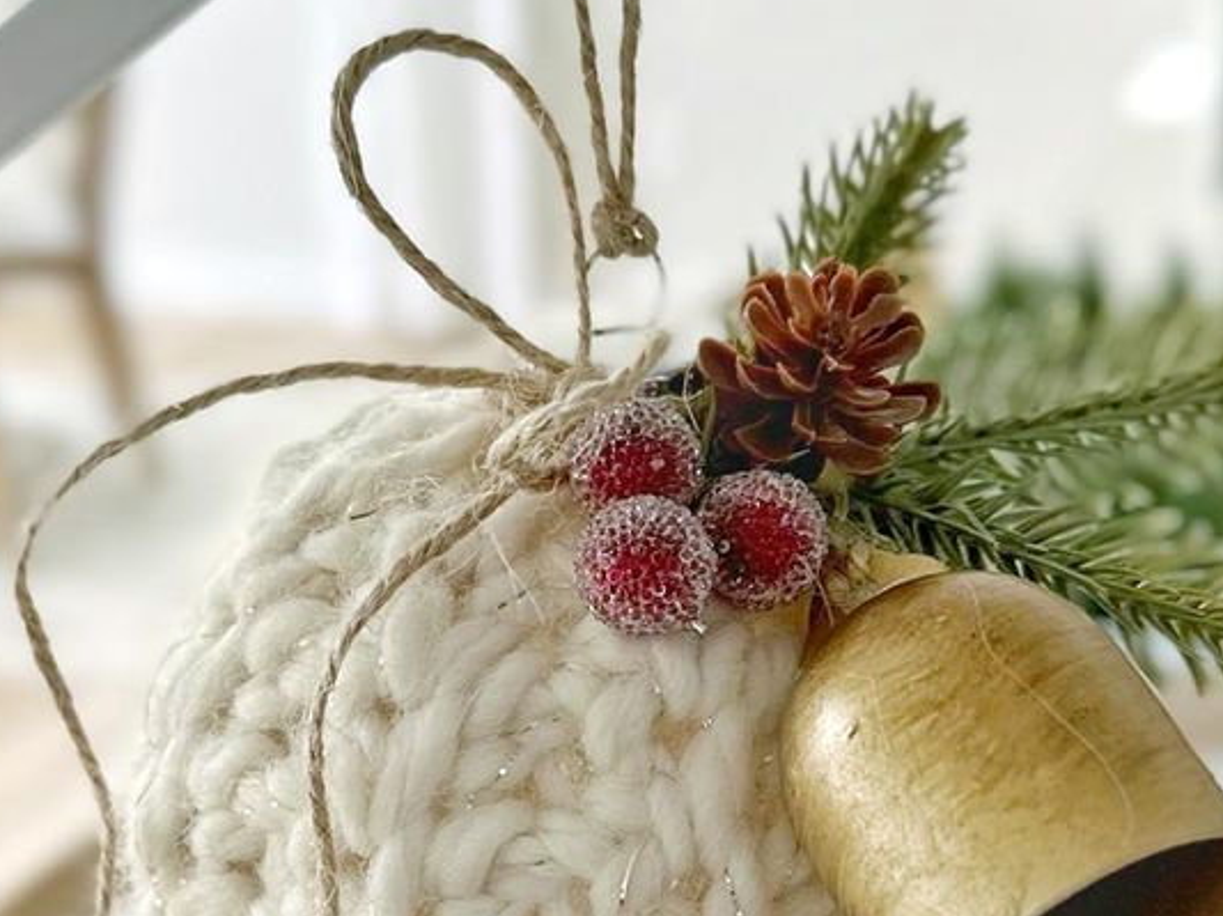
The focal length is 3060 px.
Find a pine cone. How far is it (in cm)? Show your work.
Pixel: (818, 370)
Edges: (721, 444), (907, 308)
Span in pixels = √((907 − 721)² + (444 − 308)²) = 230 px
Actual span ≈ 2.5 cm
Depth = focal length × actual span / span in pixels = 3060 × 2.5 / 230 = 33.3 cm
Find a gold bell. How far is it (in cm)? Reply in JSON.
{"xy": [1010, 820], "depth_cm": 30.3}
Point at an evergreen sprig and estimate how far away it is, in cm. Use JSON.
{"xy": [1091, 430], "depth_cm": 35.5}
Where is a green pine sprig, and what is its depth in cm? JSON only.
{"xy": [1136, 586], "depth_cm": 32.6}
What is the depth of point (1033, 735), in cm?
30.6
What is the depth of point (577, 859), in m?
0.331
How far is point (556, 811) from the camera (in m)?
0.332
